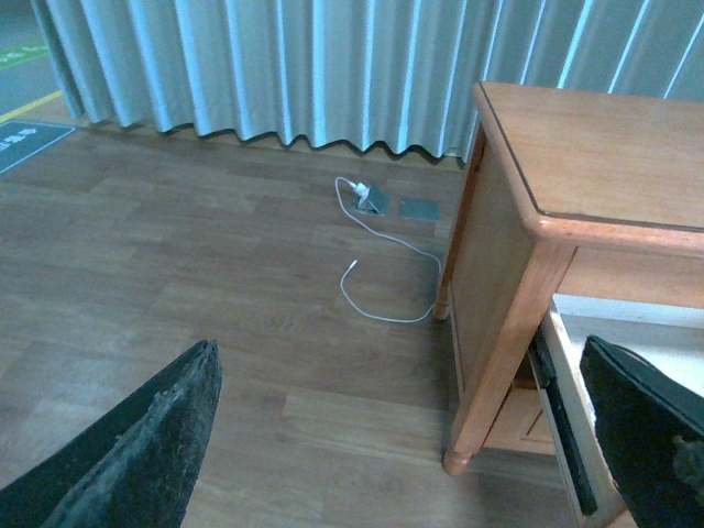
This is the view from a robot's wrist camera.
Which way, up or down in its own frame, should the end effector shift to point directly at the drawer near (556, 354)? Down
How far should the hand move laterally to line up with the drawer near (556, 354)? 19.7 cm right
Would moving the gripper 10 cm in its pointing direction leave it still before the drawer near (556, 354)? Yes
